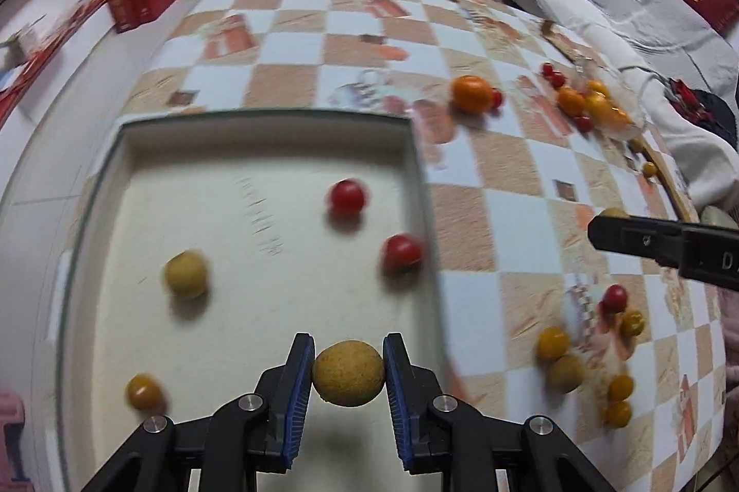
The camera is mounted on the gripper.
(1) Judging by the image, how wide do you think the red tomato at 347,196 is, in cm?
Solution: The breadth of the red tomato at 347,196 is about 2 centimeters.
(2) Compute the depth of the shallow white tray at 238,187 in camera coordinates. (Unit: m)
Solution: In this image, the depth of the shallow white tray at 238,187 is roughly 0.19 meters.
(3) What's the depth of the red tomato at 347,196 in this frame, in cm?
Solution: From the viewpoint of this photo, the red tomato at 347,196 is 18 centimeters away.
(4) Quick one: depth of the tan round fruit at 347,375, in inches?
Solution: The range from the camera to the tan round fruit at 347,375 is 4 inches.
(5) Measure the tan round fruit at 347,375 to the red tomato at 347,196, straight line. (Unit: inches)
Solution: The straight-line distance between the tan round fruit at 347,375 and the red tomato at 347,196 is 4 inches.
